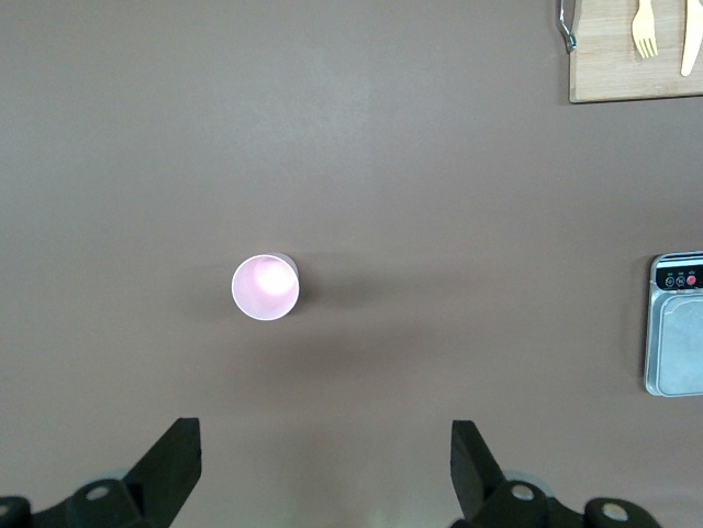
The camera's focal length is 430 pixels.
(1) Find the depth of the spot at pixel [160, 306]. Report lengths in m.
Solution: Its depth is about 0.564 metres.
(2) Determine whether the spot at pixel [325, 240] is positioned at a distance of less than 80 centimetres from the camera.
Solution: yes
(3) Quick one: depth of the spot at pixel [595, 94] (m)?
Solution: Looks like 0.525 metres.
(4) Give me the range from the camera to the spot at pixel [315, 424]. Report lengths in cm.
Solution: 60.3 centimetres from the camera.
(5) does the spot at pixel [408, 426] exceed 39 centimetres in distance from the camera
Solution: yes
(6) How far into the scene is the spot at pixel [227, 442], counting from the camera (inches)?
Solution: Around 23.8 inches.
